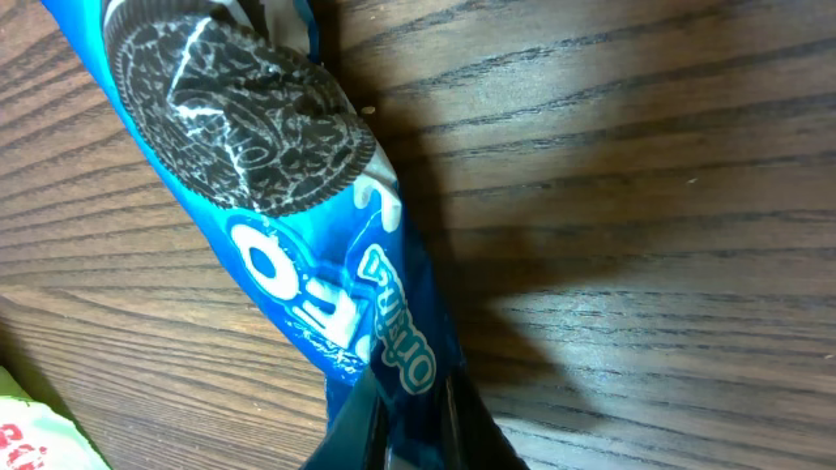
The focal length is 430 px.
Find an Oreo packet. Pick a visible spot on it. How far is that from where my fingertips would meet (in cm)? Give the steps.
Where the fingertips would meet: pixel (413, 388), depth: about 9.5 cm
Oreo packet: pixel (259, 145), depth: about 7.0 cm
Forward = object depth - fingertip depth = 7.0 - 9.5 = -2.5 cm
Right of the fingertips: about -2.6 cm
Down from the fingertips: about -4.9 cm
Straight-line distance = sqrt(forward^2 + right^2 + down^2) = sqrt((-2.5)^2 + (-2.6)^2 + (-4.9)^2) = 6.1 cm
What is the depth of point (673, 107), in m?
0.076
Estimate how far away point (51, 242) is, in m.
0.171
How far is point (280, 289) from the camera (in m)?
0.081
